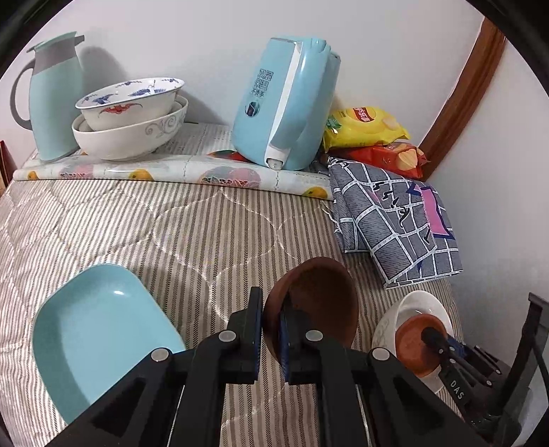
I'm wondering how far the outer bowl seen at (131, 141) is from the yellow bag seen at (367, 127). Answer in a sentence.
The yellow bag seen at (367, 127) and the outer bowl seen at (131, 141) sit about 37.8 cm from each other.
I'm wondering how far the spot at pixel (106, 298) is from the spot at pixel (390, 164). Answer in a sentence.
The spot at pixel (390, 164) and the spot at pixel (106, 298) sit about 43.3 cm from each other.
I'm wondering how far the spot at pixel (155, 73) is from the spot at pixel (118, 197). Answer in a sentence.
The spot at pixel (118, 197) and the spot at pixel (155, 73) sit about 25.9 cm from each other.
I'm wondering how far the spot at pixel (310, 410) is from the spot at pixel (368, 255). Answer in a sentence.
The spot at pixel (368, 255) and the spot at pixel (310, 410) sit about 21.6 cm from each other.
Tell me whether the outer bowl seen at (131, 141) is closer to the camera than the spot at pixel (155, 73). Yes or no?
Yes
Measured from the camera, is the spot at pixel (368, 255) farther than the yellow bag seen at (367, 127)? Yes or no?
No
